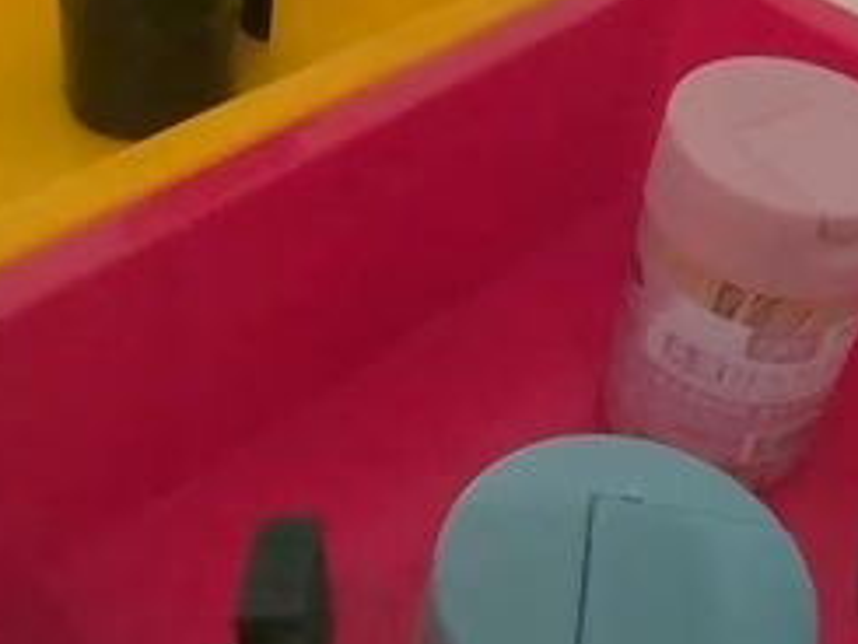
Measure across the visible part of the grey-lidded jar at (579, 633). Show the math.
True size ≈ 4.8 cm
Edge pixels: (421, 633), (817, 633)
Size in pixels = 817 - 421 = 396 px
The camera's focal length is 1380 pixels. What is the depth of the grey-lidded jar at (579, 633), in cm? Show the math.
Distance from the camera = focal length × true size / size in pixels = 1380 × 4.8 / 396 = 16.7 cm
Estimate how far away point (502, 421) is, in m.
0.29
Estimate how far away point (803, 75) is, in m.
0.27
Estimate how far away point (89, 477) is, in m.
0.24
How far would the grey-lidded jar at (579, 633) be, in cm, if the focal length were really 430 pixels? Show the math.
Distance from the camera = focal length × true size / size in pixels = 430 × 4.8 / 396 = 5.2 cm
